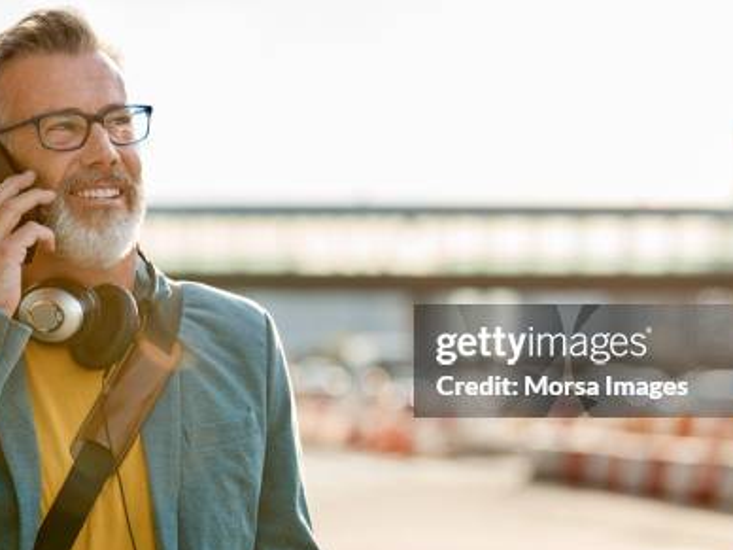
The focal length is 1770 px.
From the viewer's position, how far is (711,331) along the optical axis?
51337 mm

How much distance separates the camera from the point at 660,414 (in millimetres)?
29690

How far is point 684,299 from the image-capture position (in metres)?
72.4

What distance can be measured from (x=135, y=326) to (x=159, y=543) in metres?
0.36

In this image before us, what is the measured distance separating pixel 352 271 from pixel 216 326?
58848mm

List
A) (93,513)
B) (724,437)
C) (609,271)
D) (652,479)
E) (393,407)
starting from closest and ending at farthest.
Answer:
(93,513)
(652,479)
(724,437)
(393,407)
(609,271)

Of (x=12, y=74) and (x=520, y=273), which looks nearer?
(x=12, y=74)

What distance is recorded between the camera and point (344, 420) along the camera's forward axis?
3712cm

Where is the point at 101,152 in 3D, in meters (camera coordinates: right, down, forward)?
(-0.46, -0.21, 3.03)

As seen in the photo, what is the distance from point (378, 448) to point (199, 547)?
30.4 metres

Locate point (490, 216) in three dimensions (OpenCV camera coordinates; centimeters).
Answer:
(443, -210, 6346)

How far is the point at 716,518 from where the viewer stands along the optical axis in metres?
17.6

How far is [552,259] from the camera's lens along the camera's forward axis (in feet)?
202

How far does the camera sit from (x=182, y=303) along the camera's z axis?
3118 millimetres

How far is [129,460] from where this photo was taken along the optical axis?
9.74ft

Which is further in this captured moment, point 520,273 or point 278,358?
point 520,273

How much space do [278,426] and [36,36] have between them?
809 mm

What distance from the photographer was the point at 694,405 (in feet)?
121

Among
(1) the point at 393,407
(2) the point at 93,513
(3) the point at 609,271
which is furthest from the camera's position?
(3) the point at 609,271

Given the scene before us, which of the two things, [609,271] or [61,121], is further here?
[609,271]

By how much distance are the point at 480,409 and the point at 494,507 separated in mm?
22293

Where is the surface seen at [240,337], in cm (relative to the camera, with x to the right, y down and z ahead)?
(-23, 11, 317)

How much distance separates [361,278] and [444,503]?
40823 mm
